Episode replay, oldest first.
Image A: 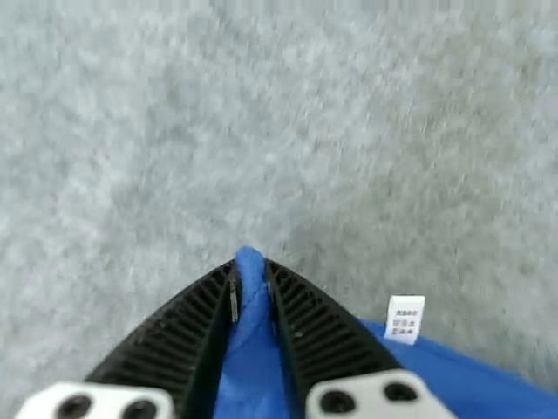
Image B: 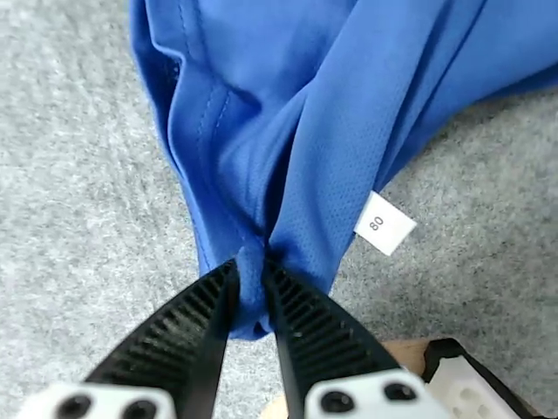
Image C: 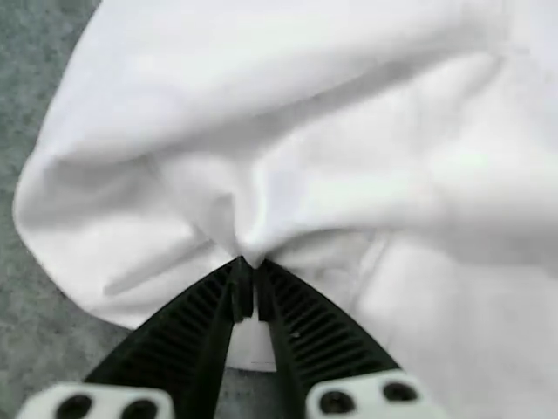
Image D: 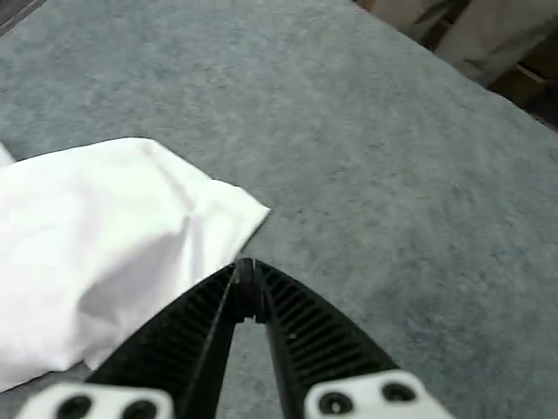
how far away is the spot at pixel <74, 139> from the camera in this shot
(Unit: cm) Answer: 32.7
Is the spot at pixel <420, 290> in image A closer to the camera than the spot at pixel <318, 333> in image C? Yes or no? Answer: no
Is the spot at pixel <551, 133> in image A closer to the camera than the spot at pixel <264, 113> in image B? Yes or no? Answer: no
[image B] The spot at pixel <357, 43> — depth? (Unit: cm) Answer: 12.3
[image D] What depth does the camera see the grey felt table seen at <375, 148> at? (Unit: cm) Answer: 31.5
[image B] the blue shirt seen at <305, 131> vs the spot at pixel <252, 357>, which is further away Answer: spot at pixel <252, 357>
